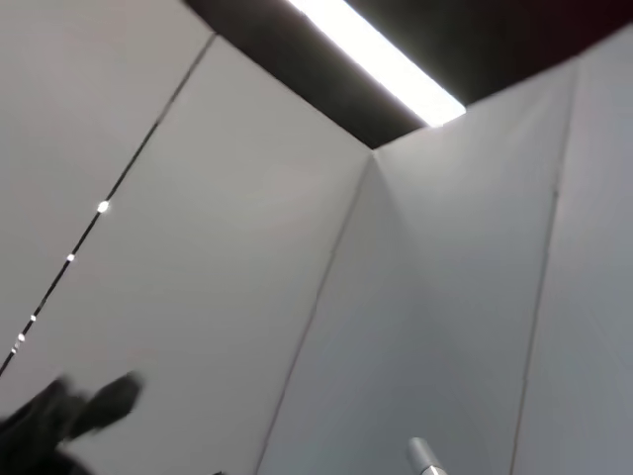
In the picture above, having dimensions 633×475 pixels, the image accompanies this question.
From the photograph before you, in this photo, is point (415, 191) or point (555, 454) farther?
point (415, 191)

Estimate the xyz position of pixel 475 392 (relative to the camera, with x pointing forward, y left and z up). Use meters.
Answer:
(0.624, -0.157, -0.159)

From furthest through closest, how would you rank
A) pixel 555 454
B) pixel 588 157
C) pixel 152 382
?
pixel 152 382, pixel 588 157, pixel 555 454

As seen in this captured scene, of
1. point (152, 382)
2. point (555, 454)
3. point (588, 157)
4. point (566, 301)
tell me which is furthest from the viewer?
point (152, 382)

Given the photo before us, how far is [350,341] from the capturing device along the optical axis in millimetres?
848

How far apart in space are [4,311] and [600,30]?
2.748 m

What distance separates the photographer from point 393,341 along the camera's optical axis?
2.548ft

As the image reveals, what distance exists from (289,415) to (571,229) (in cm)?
46.4

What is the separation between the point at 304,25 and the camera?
3071 mm

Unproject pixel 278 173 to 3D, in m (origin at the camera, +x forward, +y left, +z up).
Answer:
(0.999, 0.075, 0.109)

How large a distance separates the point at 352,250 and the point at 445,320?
0.292 m

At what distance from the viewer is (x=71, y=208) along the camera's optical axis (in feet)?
2.664

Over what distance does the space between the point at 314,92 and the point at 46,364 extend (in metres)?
2.905

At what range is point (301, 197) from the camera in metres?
1.009

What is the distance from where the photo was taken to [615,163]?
0.652m

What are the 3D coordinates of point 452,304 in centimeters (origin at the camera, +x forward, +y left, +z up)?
(72.5, -15.6, -7.9)

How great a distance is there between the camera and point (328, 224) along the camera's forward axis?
3.361ft

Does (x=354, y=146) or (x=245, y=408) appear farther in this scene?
(x=354, y=146)

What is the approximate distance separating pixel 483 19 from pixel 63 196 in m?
2.576

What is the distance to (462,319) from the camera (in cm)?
69.8

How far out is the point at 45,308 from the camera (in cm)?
76.6

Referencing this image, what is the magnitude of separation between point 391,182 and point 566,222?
39.3cm

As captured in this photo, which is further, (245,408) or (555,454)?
(245,408)
